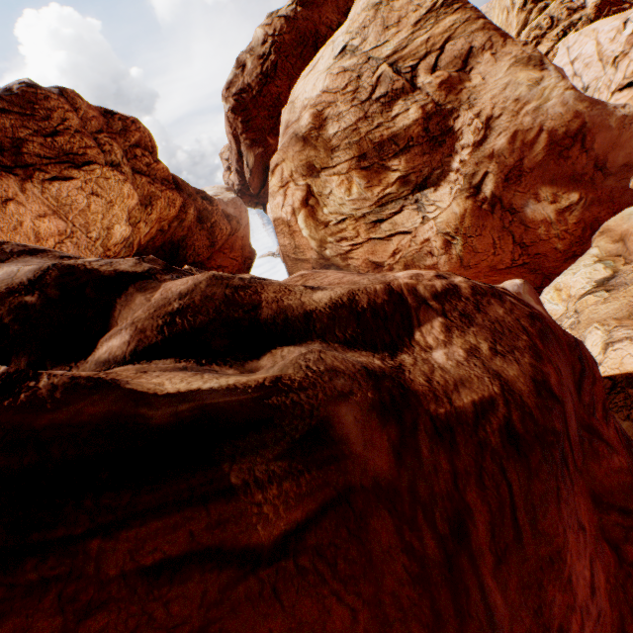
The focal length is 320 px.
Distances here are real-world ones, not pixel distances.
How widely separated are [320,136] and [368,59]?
6654 mm

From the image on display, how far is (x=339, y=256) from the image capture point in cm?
2608

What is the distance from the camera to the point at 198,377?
3850 mm

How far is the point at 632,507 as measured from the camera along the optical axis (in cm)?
584

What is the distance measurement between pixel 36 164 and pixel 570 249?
36.2 m

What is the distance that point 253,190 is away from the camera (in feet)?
156

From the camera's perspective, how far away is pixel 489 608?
3555 mm

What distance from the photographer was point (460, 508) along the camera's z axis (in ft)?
12.9

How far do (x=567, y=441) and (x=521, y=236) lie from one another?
20.4 metres

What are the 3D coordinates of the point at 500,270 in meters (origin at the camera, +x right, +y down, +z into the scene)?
(13.05, -3.25, 22.39)

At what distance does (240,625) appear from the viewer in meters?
2.20

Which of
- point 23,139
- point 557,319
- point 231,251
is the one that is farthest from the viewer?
point 231,251

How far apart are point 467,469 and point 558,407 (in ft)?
7.12

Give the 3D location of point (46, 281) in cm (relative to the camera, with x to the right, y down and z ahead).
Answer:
(-481, -63, 565)

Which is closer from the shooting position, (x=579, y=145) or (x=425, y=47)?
(x=579, y=145)

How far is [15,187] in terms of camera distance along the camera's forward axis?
20.4 metres

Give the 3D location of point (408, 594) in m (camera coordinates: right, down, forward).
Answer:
(0.90, 2.72, 3.10)

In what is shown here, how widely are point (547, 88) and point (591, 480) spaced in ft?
78.0

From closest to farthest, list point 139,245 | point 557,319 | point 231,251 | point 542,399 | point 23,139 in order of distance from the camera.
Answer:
point 542,399, point 557,319, point 23,139, point 139,245, point 231,251

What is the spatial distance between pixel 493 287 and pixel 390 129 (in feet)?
65.2

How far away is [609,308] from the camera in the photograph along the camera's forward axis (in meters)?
14.0

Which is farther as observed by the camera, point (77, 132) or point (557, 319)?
point (77, 132)

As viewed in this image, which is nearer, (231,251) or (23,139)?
(23,139)
